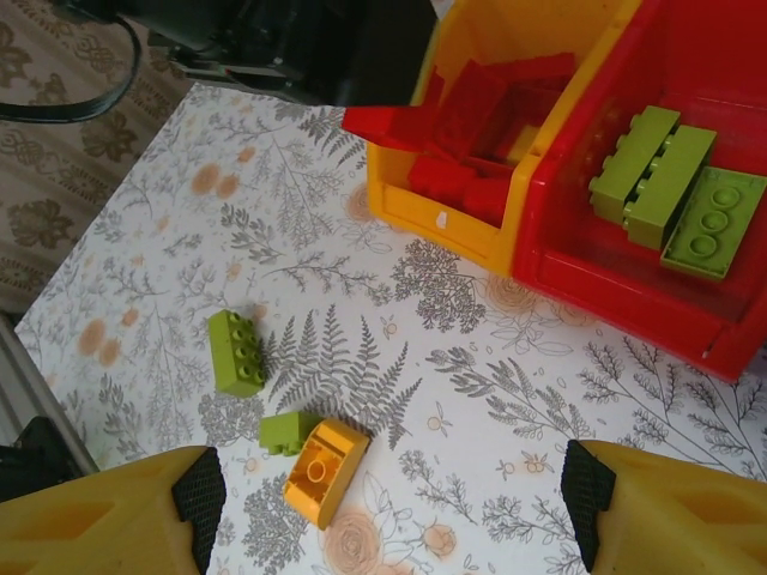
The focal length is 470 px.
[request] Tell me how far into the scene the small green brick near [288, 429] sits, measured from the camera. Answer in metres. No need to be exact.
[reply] 0.30 m
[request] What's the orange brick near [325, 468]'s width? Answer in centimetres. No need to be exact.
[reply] 4 cm
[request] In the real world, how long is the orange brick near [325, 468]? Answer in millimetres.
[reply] 62 mm
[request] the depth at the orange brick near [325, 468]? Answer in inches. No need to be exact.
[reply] 11 in
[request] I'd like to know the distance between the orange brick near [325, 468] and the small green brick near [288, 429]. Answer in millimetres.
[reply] 35 mm
